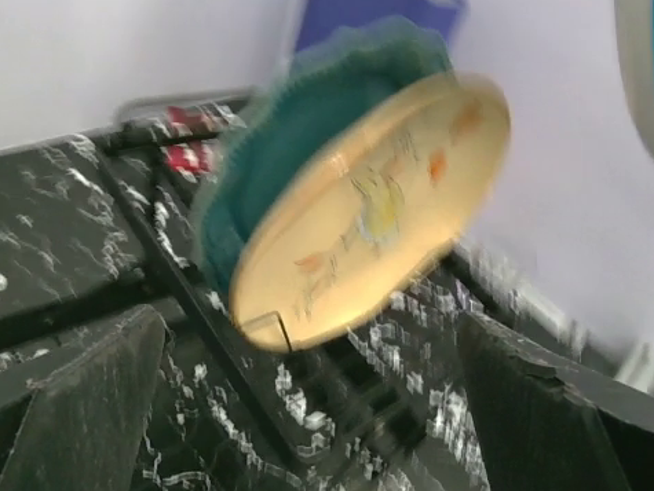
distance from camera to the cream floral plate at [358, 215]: 0.327 m.
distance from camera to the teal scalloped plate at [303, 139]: 0.302 m.
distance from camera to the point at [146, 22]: 0.725 m.
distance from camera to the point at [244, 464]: 0.496 m.
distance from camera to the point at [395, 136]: 0.282 m.
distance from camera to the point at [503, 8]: 0.757 m.
